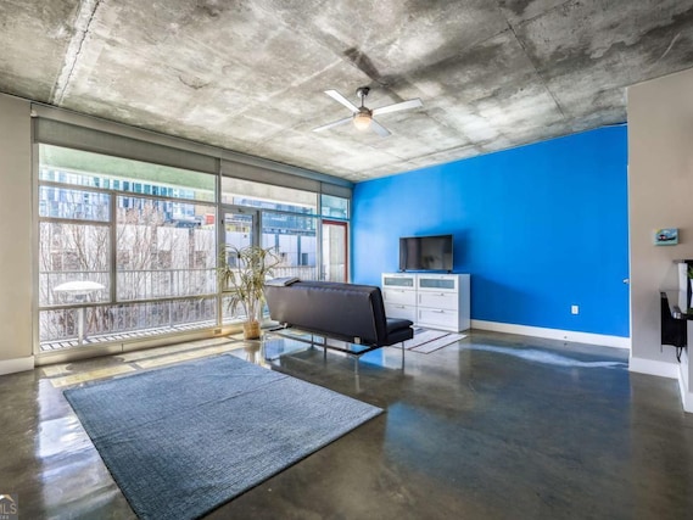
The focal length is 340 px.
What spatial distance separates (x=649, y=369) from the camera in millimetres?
3639

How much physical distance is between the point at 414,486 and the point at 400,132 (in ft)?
14.1

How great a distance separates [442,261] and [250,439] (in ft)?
15.5

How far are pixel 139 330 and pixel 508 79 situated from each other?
18.4 ft

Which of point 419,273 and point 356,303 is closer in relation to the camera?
point 356,303

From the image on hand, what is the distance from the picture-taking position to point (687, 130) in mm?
3464

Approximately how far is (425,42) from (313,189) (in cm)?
446

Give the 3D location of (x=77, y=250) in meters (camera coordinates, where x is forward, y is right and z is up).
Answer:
(4.15, -3.47, 0.12)

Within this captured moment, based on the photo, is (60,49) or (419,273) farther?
(419,273)

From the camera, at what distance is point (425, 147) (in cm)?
555

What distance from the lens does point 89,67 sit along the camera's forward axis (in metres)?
3.02

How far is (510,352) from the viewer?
4.49 metres

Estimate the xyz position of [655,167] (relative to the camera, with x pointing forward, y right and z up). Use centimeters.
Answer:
(361, 315, 95)

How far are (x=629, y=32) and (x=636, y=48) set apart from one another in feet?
1.07

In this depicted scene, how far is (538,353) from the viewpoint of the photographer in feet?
14.6

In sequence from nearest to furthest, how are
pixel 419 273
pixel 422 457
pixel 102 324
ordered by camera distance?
pixel 422 457 → pixel 102 324 → pixel 419 273

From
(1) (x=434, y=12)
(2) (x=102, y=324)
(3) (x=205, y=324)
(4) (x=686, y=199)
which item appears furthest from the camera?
(3) (x=205, y=324)

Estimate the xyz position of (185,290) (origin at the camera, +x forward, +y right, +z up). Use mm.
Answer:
(5103, -2514, -475)

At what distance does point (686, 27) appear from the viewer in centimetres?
277

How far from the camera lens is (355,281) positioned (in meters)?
7.91

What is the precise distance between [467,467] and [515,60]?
335 cm

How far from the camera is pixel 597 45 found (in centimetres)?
296

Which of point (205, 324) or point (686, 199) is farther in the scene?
point (205, 324)
